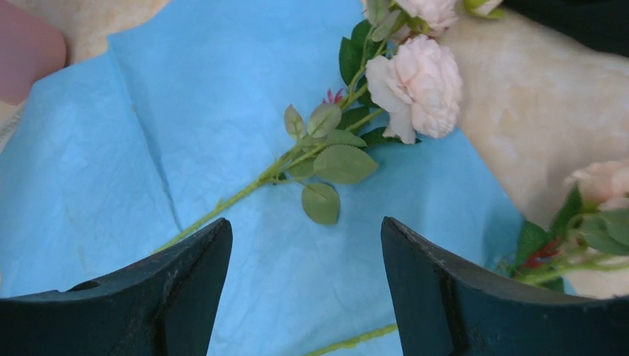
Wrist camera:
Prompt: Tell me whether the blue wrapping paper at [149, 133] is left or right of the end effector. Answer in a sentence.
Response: Aligning the TCP with the blue wrapping paper at [149, 133] requires a shift to the left.

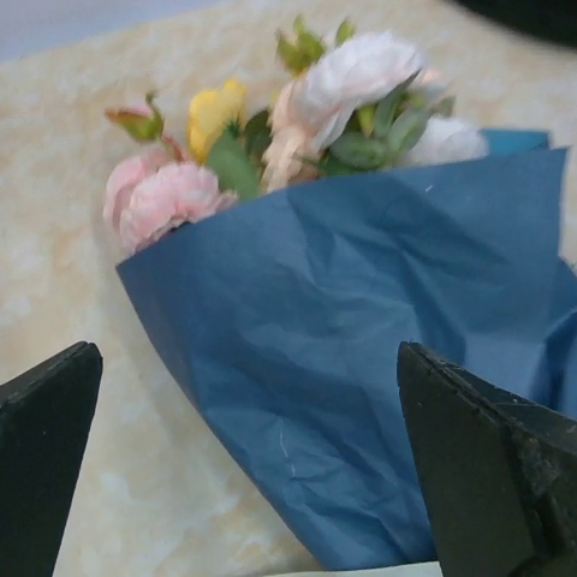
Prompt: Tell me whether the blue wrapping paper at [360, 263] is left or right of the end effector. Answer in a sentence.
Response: Aligning the TCP with the blue wrapping paper at [360, 263] requires a shift to the right.

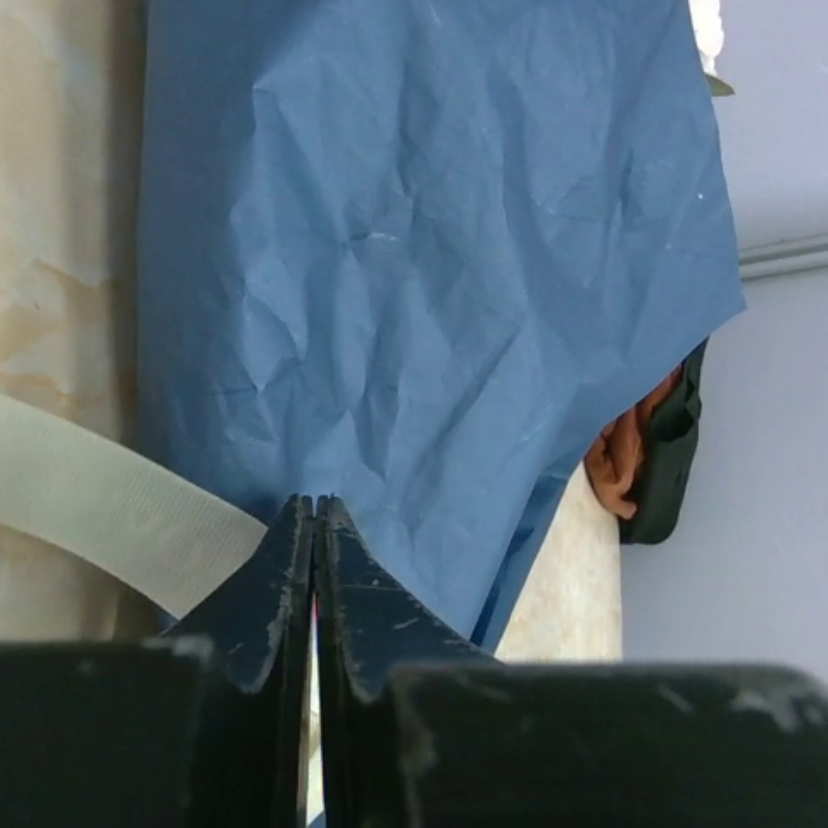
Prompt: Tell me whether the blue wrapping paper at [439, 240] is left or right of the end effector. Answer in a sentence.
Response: Aligning the TCP with the blue wrapping paper at [439, 240] requires a shift to the right.

